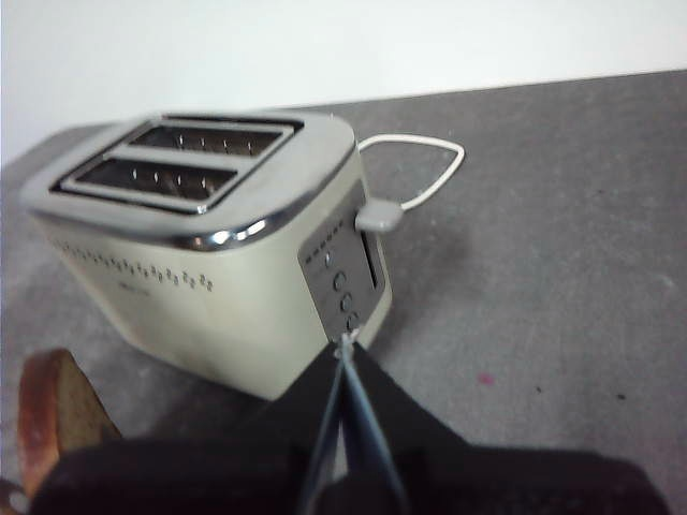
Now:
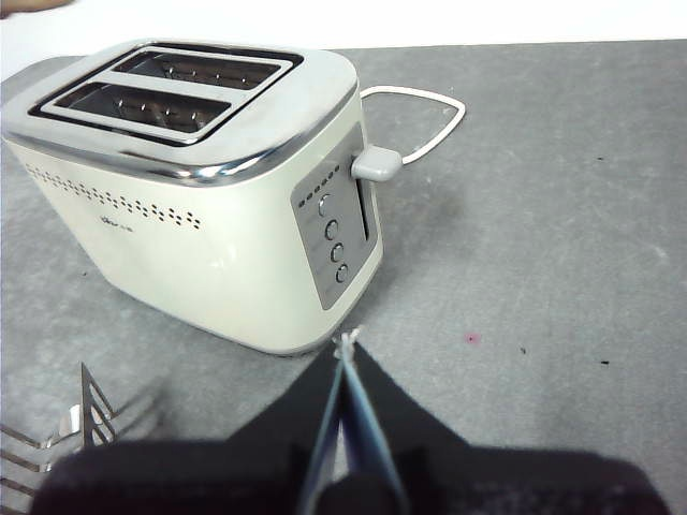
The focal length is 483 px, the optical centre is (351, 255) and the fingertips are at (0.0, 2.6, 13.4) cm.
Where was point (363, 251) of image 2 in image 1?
[372, 299]
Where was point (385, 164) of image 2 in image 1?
[387, 216]
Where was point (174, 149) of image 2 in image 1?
[185, 218]
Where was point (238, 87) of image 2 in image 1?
[245, 154]
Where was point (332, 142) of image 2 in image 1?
[334, 199]
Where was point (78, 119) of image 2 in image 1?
[96, 194]
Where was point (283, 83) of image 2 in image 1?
[286, 149]
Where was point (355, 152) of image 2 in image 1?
[358, 207]
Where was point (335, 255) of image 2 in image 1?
[344, 305]
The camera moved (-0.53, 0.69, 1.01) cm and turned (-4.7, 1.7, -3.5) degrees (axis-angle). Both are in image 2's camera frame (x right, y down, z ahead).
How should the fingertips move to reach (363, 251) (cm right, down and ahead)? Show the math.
Same point in image 1: (372, 299)
Lens distortion: small
Without the rotation = (372, 299) rotated by (4.7, -1.7, 3.5) degrees = (356, 260)
Disparity in y = 260 − 251 = 9 px, too small to triangulate
Estimated depth ≈ 36.1 cm
Right of the camera = (x − centre x) × depth / focal length = (363 − 351) × 36.1 / 483 = 0.9 cm
Down from the camera = (y − centre y) × depth / focal length = (251 − 255) × 36.1 / 483 = -0.3 cm
Offset = (right, down, depth) − fingertips = (0.9, -0.3, 36.1) − (0.0, 2.6, 13.4) = (0.9, -2.9, 22.7) cm
If I closed now, would that point be between the fingertips? no
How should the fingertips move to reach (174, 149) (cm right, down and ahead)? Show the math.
Same point in image 1: (185, 218)
Lens distortion: small
Without the rotation = (185, 218) rotated by (4.7, -1.7, 3.5) degrees = (171, 166)
Disparity in y = 166 − 149 = 17 px
Pixels from centre = 166 − 255 = -89 px
Depth = (focal length × move down − pixels from centre × move ahead) / disparity = (483 × 0.69 − (-89) × 1.01) / 17 = (333.27 − (-89.89)) / 17 = 423.16 / 17 = 24.9 cm
Right of the camera = (x − centre x) × depth / focal length = (174 − 351) × 24.9 / 483 = -9.1 cm
Down from the camera = (y − centre y) × depth / focal length = (149 − 255) × 24.9 / 483 = -5.5 cm
Offset = (right, down, depth) − fingertips = (-9.1, -5.5, 24.9) − (0.0, 2.6, 13.4) = (-9.1, -8.1, 11.5) cm
If I closed now, would that point be between the fingertips? no
